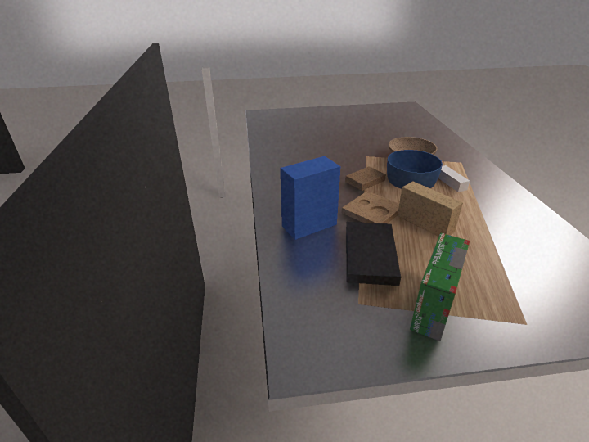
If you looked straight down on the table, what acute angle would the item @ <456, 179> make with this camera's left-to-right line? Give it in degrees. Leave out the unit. 70
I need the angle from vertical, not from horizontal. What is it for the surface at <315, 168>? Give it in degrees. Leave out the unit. 89
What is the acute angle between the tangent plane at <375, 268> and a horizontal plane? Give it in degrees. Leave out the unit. 0
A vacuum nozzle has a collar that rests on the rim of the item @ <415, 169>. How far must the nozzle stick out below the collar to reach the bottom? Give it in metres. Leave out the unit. 0.048
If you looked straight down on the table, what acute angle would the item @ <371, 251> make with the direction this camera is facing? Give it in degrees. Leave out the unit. 6
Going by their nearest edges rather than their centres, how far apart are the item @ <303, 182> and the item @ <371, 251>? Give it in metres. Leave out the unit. 0.024
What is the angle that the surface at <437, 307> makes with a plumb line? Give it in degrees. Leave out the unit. 0
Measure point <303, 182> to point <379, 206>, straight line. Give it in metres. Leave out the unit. 0.216
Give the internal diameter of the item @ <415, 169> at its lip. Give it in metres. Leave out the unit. 0.121
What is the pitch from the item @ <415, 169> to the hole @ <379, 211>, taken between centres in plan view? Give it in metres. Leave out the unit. 0.192
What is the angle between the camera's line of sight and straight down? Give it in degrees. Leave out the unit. 56
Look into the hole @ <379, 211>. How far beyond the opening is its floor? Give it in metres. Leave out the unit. 0.006
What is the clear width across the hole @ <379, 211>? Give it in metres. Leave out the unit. 0.039
